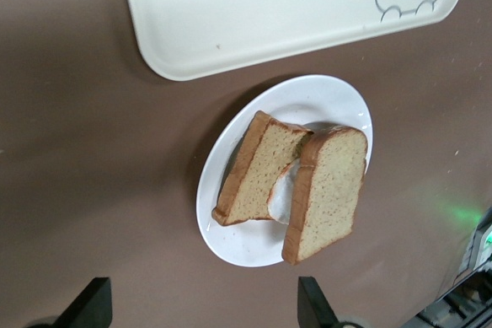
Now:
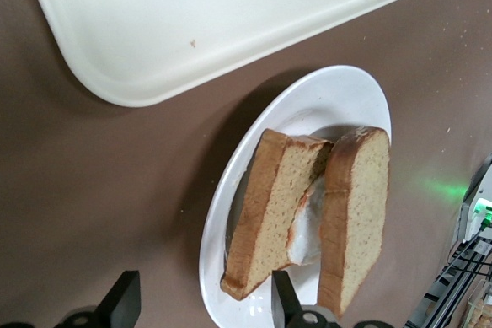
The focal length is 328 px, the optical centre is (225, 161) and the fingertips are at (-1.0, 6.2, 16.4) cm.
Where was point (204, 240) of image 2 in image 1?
[202, 175]
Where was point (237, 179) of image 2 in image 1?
[235, 141]
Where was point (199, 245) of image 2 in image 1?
[199, 178]
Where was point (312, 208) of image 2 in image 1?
[291, 178]
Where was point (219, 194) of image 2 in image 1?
[216, 146]
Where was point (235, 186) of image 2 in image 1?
[233, 146]
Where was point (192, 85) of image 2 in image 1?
[212, 73]
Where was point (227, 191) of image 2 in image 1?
[226, 148]
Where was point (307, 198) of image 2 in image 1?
[287, 169]
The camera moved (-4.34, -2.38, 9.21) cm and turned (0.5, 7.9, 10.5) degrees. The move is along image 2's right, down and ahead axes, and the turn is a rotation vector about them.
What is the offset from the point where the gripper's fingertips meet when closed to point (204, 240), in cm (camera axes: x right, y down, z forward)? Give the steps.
Same point in image 1: (202, 175)
Lens distortion: small
Without the rotation = (202, 175) rotated by (-0.5, -7.9, -10.5) degrees = (159, 186)
Disparity in y = 186 - 240 = -54 px
Pixels from centre = 186 - 161 = 25 px
Depth = (focal length * move down - pixels from centre * move ahead) / disparity = (328 * (-2.38) - 25 * 9.21) / (-54) = (-780.64 - 230.25) / (-54) = -1010.89 / (-54) = 18.7 cm
Right of the camera = (x - centre x) * depth / focal length = (204 - 225) * 18.7 / 328 = -1.2 cm
Down from the camera = (y - centre y) * depth / focal length = (240 - 161) * 18.7 / 328 = 4.5 cm
Offset = (right, down, depth) - fingertips = (-1.2, 4.5, 18.7) - (-1.0, 6.2, 16.4) = (-0.2, -1.7, 2.3) cm
If I closed now, would that point be between the fingertips? no
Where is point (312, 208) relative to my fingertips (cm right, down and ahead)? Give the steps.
Same point in image 1: (291, 178)
Lens distortion: small
Without the rotation = (291, 178) rotated by (-0.5, -7.9, -10.5) degrees = (247, 173)
Disparity in x = 247 - 312 = -65 px
Pixels from centre = 247 - 225 = 22 px
Depth = (focal length * move right - pixels from centre * move ahead) / disparity = (328 * (-4.34) - 22 * 9.21) / (-65) = (-1423.52 - 202.62) / (-65) = -1626.14 / (-65) = 25.0 cm
Right of the camera = (x - centre x) * depth / focal length = (312 - 225) * 25.0 / 328 = 6.6 cm
Down from the camera = (y - centre y) * depth / focal length = (208 - 161) * 25.0 / 328 = 3.6 cm
Offset = (right, down, depth) - fingertips = (6.6, 3.6, 25.0) - (-1.0, 6.2, 16.4) = (7.6, -2.6, 8.6) cm
If I closed now, would that point be between the fingertips? no
